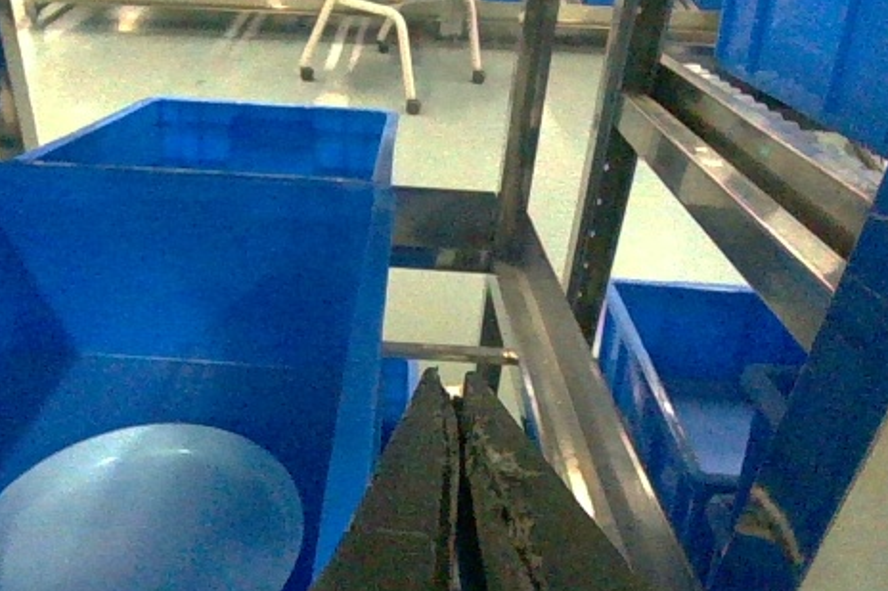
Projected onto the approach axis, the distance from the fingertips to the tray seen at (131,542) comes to 21.8 centimeters.
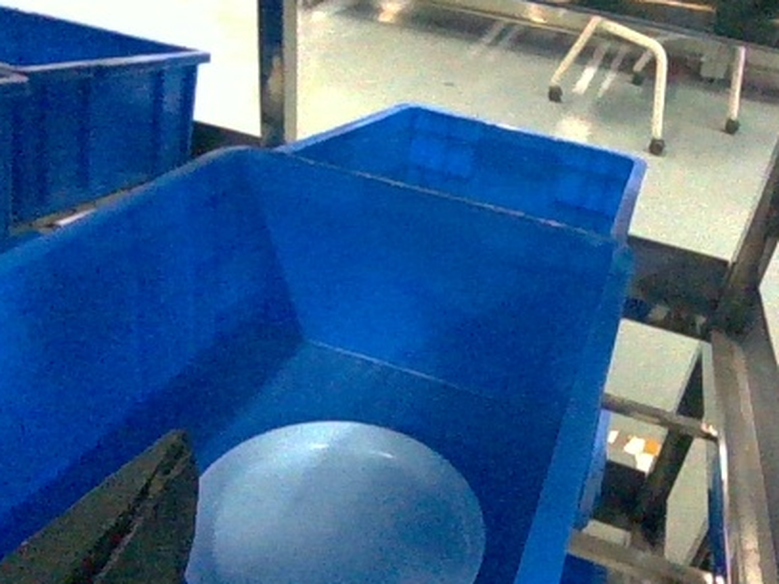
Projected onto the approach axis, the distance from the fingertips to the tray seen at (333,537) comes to 26.9 centimeters.
